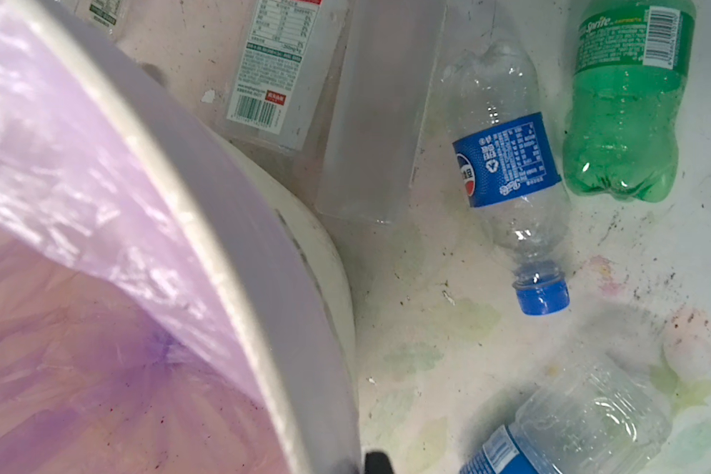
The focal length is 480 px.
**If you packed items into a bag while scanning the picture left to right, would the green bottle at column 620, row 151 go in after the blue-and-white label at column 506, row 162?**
yes

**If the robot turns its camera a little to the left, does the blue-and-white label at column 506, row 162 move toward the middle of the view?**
no

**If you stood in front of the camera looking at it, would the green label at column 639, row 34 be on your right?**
no

